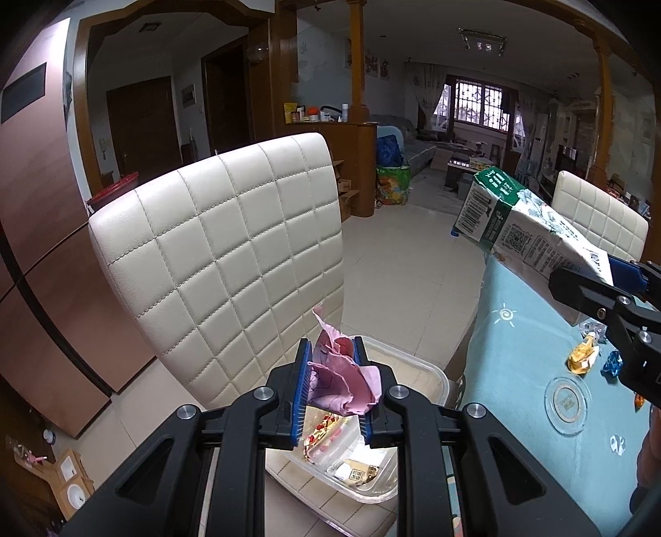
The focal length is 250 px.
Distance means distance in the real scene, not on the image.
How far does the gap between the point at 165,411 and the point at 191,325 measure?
39.13 inches

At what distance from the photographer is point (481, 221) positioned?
4.73 inches

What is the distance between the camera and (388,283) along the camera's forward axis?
1553mm

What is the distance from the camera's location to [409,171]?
95.07 inches

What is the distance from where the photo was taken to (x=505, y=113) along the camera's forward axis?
356.6 centimetres

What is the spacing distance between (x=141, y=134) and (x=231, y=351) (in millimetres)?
3847

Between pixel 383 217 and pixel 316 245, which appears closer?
pixel 316 245

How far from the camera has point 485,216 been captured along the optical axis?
117 mm

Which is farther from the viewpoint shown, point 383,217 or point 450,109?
point 450,109

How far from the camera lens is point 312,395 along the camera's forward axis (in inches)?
3.40

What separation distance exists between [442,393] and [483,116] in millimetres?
6048

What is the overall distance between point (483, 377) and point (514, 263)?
193mm

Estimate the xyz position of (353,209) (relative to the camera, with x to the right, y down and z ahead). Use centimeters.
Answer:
(20.3, -65.9, 227.9)

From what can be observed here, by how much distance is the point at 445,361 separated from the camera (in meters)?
1.089

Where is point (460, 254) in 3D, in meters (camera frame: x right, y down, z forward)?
(1.006, -0.206, 1.795)

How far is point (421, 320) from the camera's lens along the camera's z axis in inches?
51.24

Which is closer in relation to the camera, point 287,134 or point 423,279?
point 423,279

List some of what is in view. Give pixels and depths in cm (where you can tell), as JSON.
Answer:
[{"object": "clear plastic bin", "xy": [413, 366]}, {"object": "yellow wrapper", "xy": [583, 357]}, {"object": "crumpled pink paper wad", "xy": [345, 382], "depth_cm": 8.1}, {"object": "blue wrapper", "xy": [612, 364]}, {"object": "glass coaster", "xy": [568, 399]}, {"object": "blue tablecloth", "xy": [521, 372], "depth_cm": 23.3}]
